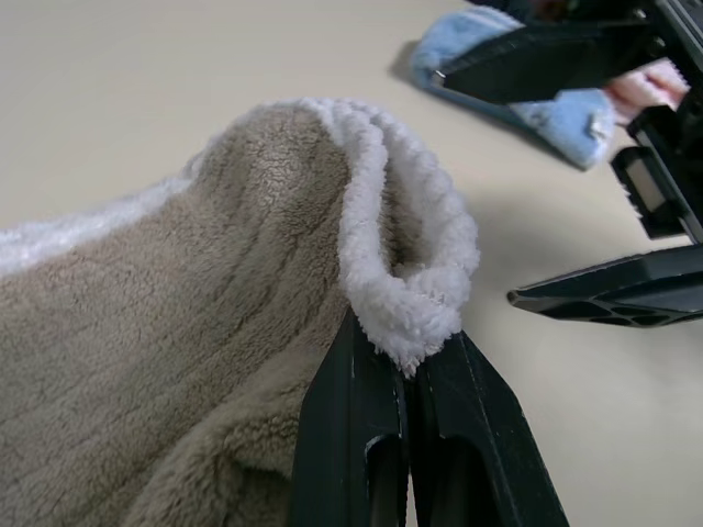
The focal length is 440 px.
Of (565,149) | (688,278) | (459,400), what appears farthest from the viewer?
(565,149)

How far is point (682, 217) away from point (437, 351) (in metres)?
0.11

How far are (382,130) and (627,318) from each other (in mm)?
83

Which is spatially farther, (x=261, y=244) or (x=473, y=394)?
(x=261, y=244)

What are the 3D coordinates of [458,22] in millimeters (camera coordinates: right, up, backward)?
(94, 212, -376)

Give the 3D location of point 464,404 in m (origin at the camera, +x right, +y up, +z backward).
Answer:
(0.016, -0.020, -0.063)

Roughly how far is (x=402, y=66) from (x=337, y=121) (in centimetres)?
30.6

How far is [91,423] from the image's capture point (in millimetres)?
103

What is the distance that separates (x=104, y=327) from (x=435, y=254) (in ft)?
0.31

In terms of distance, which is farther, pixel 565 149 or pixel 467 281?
pixel 565 149

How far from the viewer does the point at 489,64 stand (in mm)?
139

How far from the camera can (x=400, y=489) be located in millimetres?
62

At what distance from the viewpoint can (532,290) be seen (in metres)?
0.11

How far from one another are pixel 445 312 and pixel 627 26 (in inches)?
5.21

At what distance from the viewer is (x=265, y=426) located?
0.07 m

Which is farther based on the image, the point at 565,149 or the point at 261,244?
the point at 565,149

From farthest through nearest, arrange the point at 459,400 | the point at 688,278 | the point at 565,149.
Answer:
the point at 565,149, the point at 688,278, the point at 459,400

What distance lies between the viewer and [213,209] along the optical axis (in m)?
0.15

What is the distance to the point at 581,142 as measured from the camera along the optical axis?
320 mm

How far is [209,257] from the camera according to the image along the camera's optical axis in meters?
0.14

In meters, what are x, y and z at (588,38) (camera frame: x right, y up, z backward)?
(0.076, 0.073, -0.139)

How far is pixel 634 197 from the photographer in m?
0.15

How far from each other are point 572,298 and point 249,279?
0.284ft
